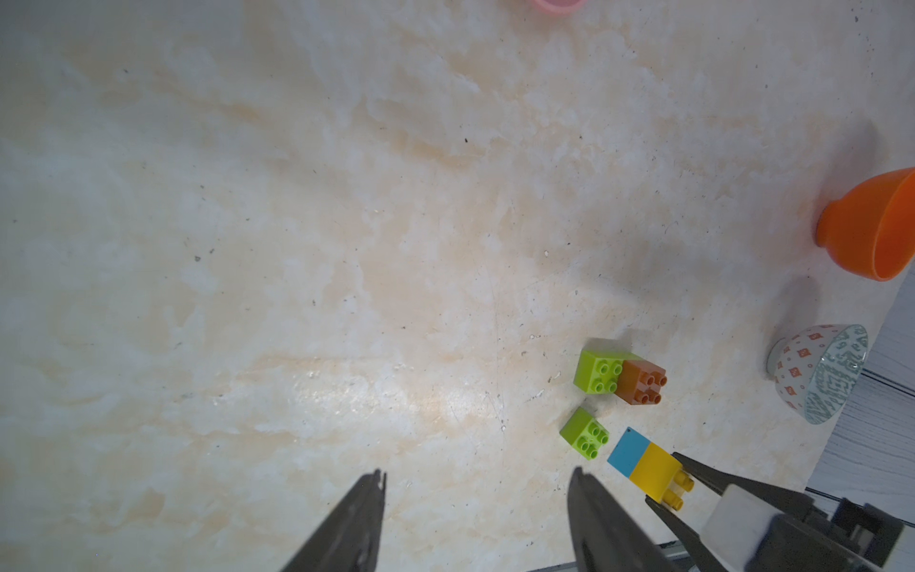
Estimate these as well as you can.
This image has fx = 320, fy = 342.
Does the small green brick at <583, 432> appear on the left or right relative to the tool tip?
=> right
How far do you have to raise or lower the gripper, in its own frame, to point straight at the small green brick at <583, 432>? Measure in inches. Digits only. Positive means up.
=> -5.6
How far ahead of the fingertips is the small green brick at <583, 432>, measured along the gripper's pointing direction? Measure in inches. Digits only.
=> 5.7
